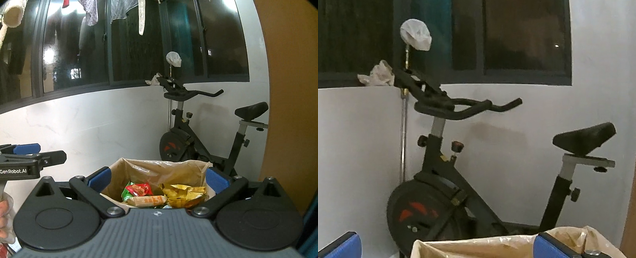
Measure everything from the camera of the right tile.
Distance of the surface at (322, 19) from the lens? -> 1.26 m
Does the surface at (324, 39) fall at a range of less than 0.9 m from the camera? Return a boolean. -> False
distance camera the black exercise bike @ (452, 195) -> 1.22 m
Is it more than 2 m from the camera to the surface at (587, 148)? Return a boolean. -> False
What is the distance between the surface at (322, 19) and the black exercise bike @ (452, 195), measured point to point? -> 1.07 m
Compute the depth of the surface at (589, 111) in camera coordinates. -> 1.23 m
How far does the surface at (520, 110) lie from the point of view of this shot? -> 1.37 m
